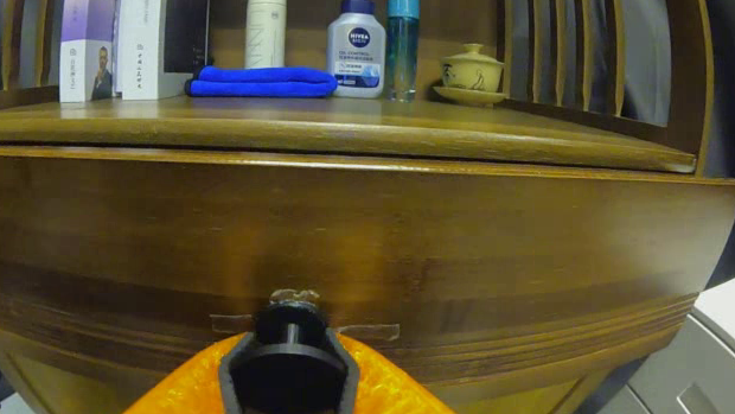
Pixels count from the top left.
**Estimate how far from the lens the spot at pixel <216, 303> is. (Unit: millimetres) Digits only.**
143

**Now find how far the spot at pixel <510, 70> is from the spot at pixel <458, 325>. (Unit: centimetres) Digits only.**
43.8

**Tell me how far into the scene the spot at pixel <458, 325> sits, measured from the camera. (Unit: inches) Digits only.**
6.4

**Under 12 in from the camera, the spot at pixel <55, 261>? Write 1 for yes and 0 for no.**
1

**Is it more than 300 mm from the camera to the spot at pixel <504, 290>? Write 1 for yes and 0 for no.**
0

